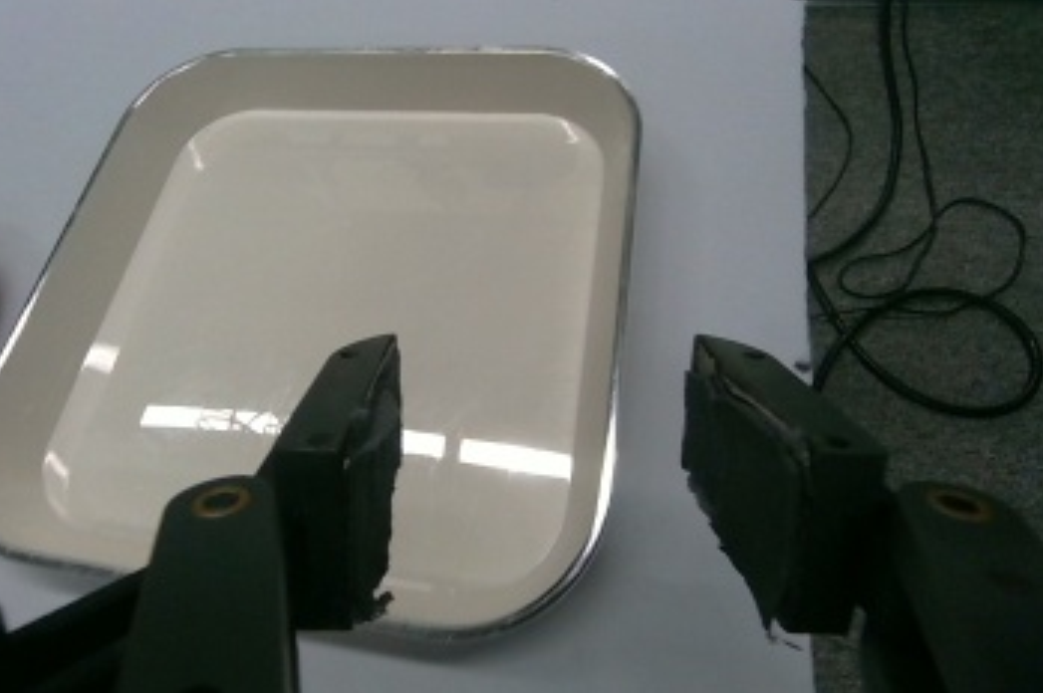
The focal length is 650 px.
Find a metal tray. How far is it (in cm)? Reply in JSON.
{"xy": [366, 246], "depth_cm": 18.1}
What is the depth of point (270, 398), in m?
0.165
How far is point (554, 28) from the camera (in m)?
0.210
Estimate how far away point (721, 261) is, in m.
0.169
